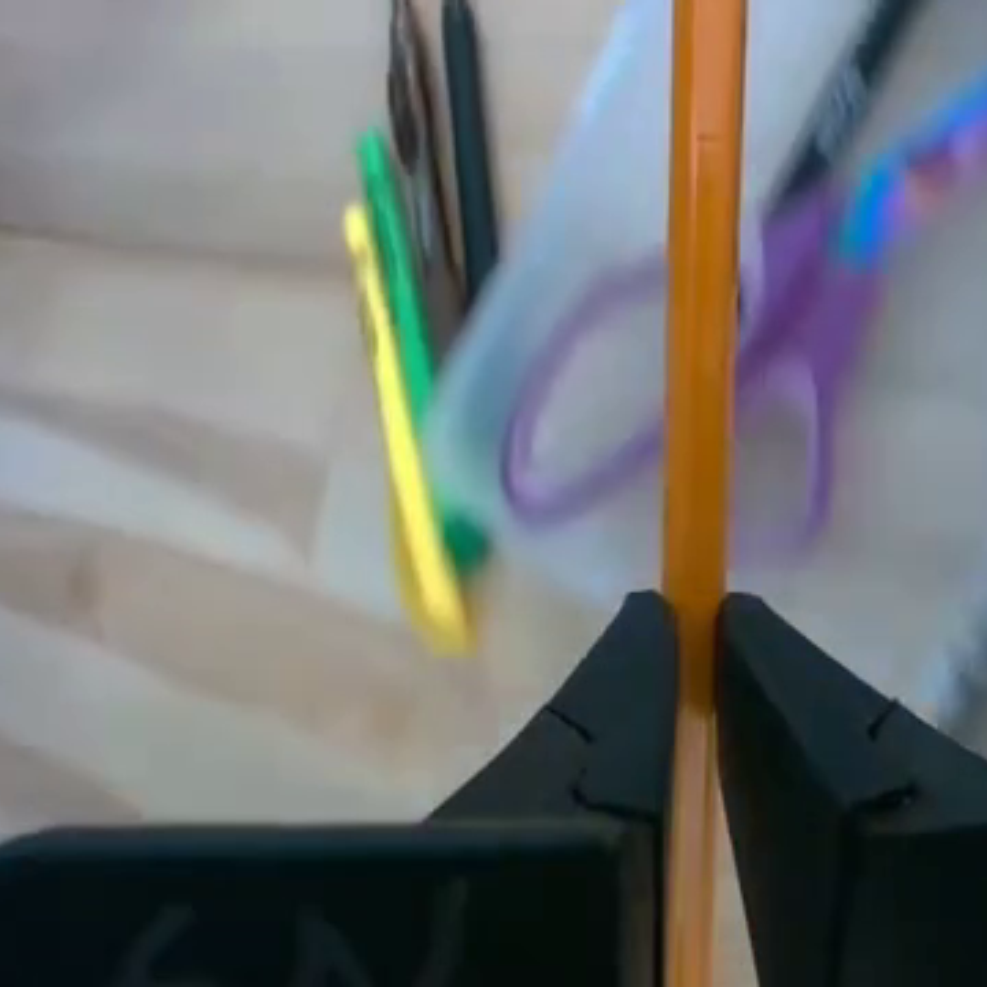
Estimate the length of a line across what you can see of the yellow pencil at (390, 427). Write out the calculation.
Actual span ≈ 11.3 cm
Edges: (356, 290), (446, 652)
Span in the image = √((446 - 356)² + (652 - 290)²) = 373 px
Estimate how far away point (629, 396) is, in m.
0.233
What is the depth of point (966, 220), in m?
0.203
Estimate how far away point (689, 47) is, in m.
0.088
